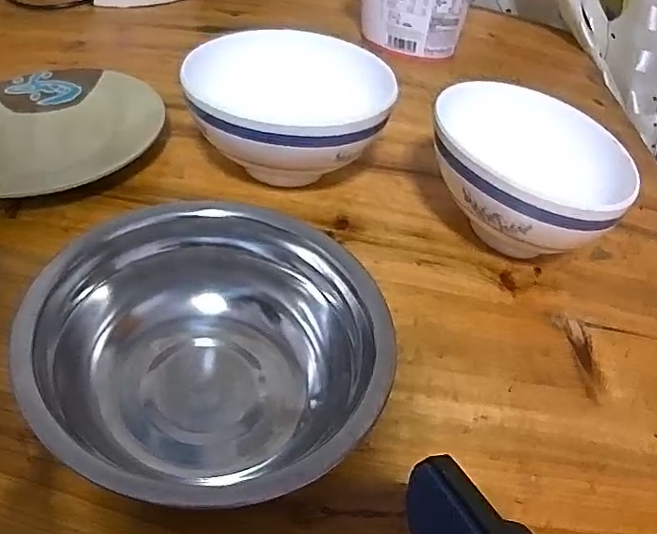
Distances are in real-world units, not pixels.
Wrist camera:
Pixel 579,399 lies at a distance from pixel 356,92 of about 20 cm.
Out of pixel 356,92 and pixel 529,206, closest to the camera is pixel 529,206.
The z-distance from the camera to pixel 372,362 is 19 cm.
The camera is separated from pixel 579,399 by 24 cm.
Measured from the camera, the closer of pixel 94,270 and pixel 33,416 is pixel 33,416.
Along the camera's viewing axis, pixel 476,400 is 23 cm out.
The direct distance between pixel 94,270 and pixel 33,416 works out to 7 cm.
